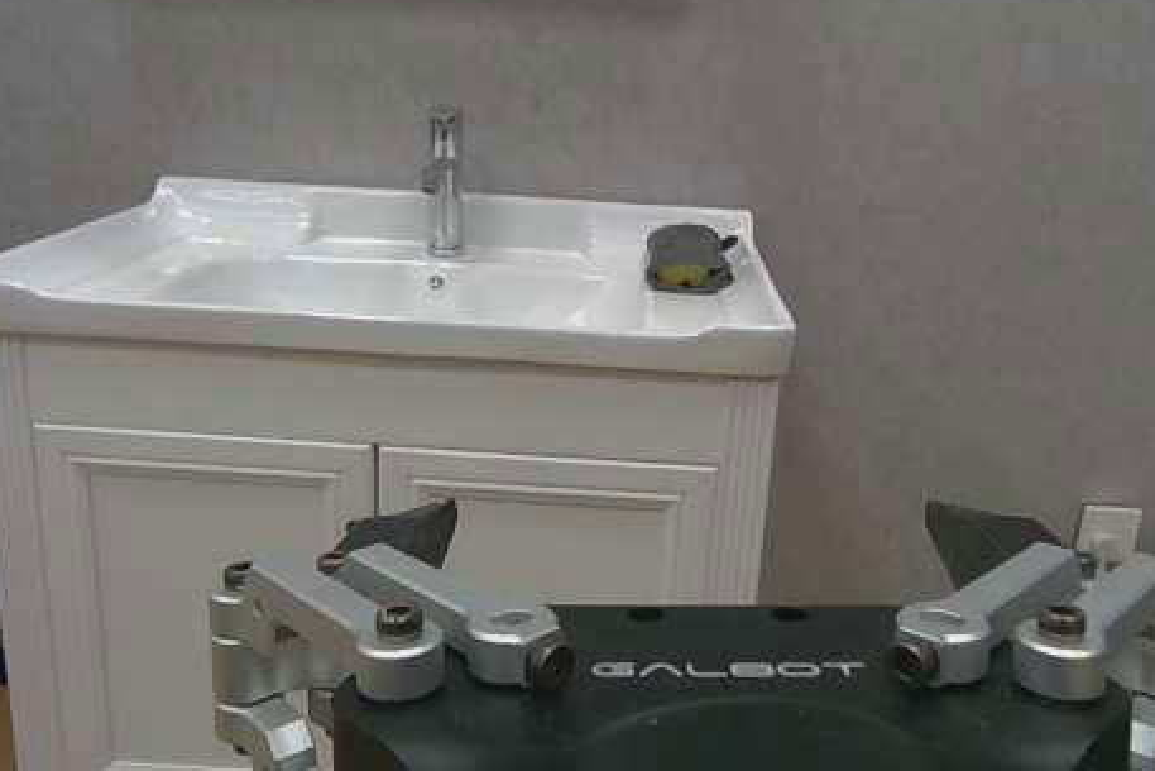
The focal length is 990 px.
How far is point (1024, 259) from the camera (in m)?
1.39
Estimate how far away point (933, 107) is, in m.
1.34
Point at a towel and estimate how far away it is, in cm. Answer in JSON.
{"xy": [688, 256], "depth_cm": 119.0}
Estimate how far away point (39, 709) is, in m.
1.02
